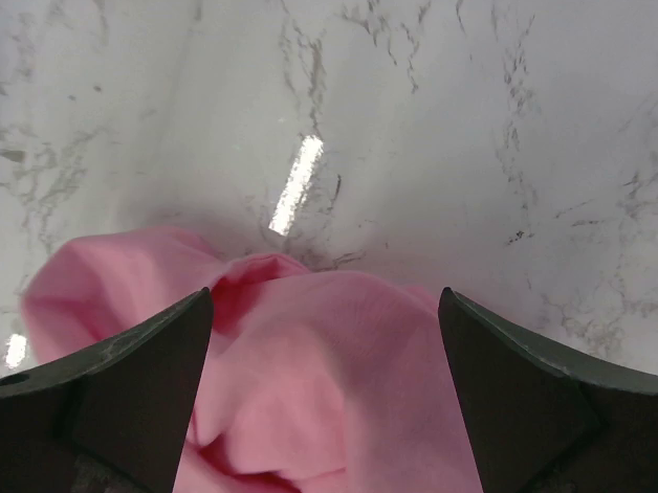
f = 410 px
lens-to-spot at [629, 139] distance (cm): 17
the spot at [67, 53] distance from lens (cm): 26
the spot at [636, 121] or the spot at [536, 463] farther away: spot at [636, 121]
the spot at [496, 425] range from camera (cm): 10
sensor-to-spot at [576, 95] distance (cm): 18
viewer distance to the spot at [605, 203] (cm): 18
